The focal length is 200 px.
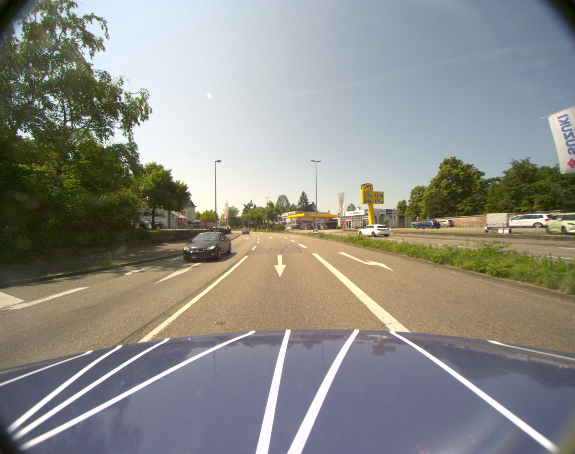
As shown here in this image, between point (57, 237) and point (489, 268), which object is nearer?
point (489, 268)

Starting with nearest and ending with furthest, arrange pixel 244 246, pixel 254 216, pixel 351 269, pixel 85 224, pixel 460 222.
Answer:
1. pixel 351 269
2. pixel 85 224
3. pixel 244 246
4. pixel 460 222
5. pixel 254 216

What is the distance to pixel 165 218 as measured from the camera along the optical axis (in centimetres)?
4221

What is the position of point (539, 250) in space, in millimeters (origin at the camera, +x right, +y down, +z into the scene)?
(13069, 1109, 10513)

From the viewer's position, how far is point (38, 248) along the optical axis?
967 centimetres

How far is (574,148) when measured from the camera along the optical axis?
38.6 ft

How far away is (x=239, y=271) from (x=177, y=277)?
84.5 inches

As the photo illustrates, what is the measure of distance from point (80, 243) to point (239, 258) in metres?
9.39

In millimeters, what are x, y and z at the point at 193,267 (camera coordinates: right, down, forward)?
(-4214, 1685, 8961)

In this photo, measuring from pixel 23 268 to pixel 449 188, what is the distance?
228 ft

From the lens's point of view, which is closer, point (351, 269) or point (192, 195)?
point (351, 269)

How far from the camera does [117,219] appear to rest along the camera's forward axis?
14.8m

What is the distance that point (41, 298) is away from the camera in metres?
5.39

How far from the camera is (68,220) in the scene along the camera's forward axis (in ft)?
37.1

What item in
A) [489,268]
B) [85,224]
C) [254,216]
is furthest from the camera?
[254,216]

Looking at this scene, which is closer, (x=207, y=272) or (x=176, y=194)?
(x=207, y=272)

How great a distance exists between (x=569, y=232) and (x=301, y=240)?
62.7 ft

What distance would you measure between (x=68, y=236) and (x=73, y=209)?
1.50 metres

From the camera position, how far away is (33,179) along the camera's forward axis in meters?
9.03

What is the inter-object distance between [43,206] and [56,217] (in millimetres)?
866

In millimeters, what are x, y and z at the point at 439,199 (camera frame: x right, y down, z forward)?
(36778, -7328, 49173)

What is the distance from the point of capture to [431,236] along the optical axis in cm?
2147

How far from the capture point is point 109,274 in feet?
26.4
